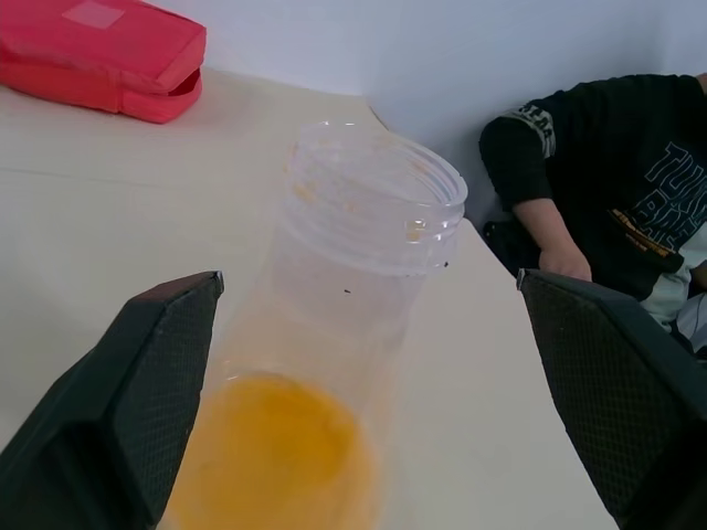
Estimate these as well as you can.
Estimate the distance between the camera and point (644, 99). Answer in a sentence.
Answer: The camera is 85.1 centimetres from point (644, 99).
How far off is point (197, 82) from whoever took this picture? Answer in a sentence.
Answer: It's roughly 54.6 centimetres from the lens.
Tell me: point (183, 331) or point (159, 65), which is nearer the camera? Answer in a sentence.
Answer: That would be point (183, 331).
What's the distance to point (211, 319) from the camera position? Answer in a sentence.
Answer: It's 9.7 centimetres away.
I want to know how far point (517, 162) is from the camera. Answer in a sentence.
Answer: The depth is 84.9 centimetres.
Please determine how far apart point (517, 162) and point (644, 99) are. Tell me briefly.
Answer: Straight line: 28.3 centimetres.
